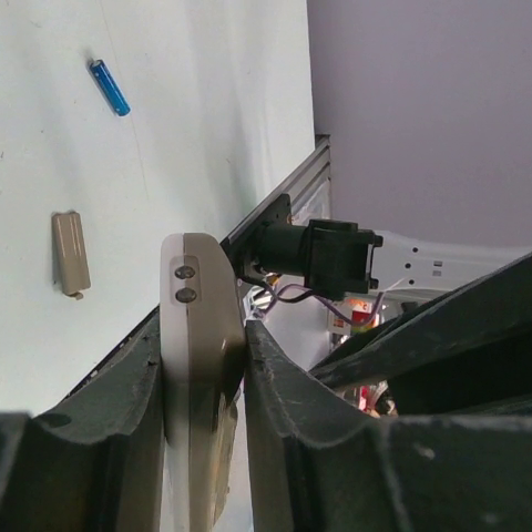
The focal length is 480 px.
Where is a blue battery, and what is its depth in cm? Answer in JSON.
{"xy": [99, 69], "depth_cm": 33.6}
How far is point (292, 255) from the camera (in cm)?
56.6
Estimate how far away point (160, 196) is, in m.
0.43
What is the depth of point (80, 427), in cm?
7.0
